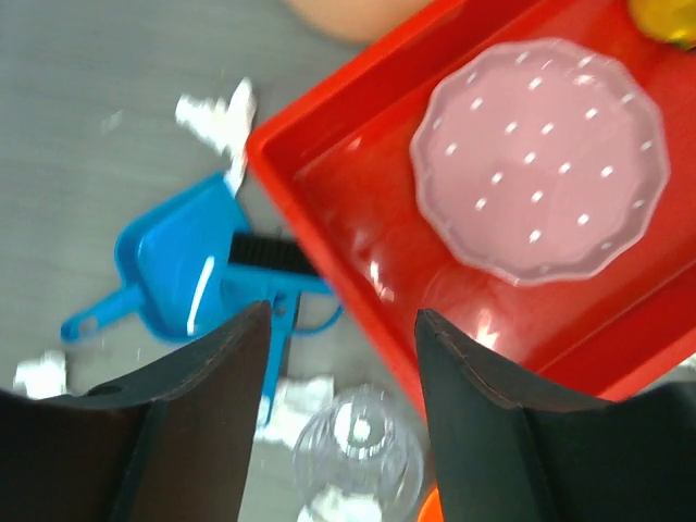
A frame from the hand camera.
Question: Which appears later when sweeping across the photo from left to right, the scrap at x=299, y=397 or the dustpan at x=179, y=273?
Answer: the scrap

Question: Which way, right or left in the image, would the scrap at x=299, y=397 be shoved if the dustpan at x=179, y=273 were pushed straight into it?
Answer: right

